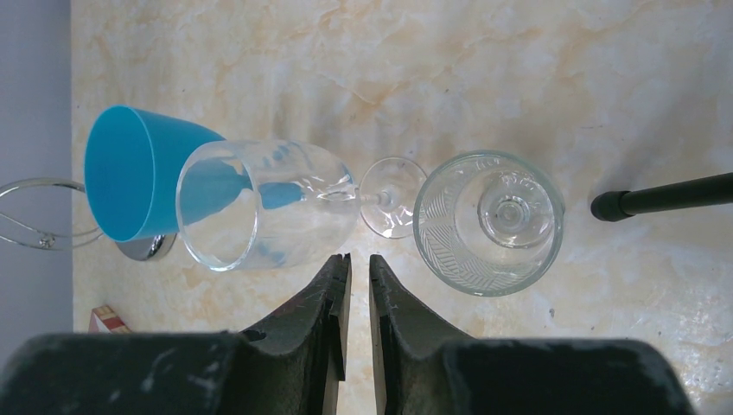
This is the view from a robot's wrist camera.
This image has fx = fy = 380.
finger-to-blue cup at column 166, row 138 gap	15.1 centimetres.
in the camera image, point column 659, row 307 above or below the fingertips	Below.
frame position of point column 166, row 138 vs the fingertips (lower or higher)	Higher.
